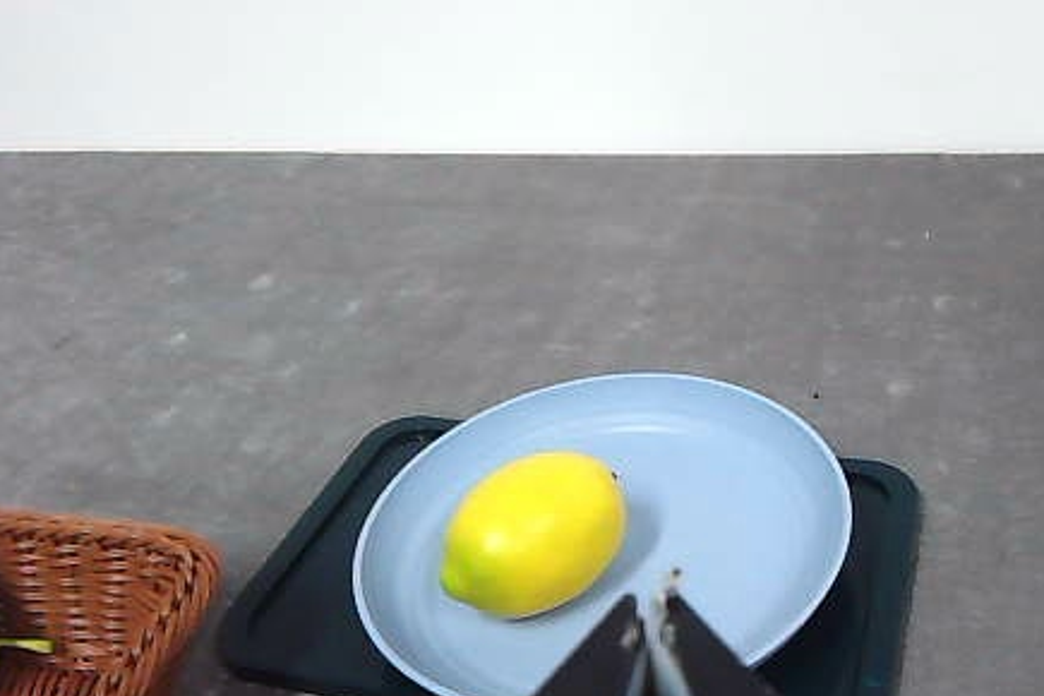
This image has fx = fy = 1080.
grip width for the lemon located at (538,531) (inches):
2.7
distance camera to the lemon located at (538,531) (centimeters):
39.7
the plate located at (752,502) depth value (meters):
0.457
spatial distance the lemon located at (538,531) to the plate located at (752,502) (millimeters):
104
